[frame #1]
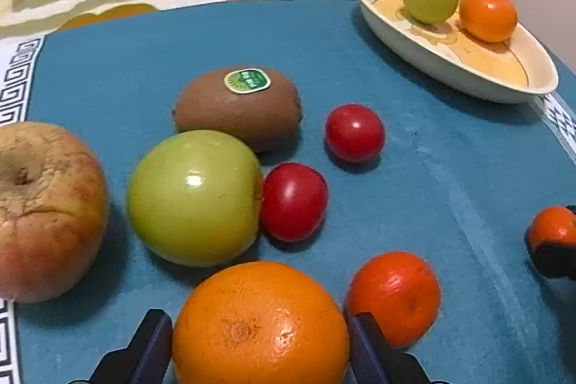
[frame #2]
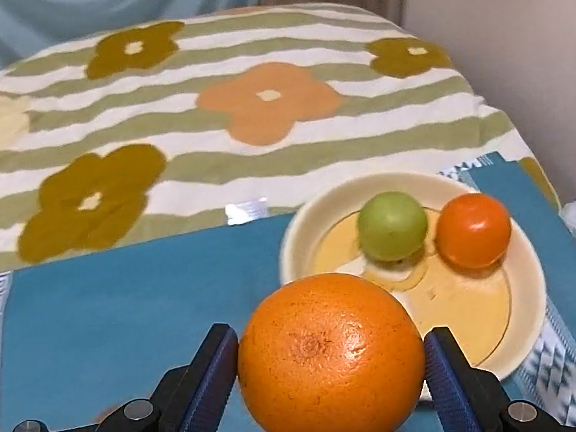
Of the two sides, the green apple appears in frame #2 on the right.
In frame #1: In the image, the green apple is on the left.
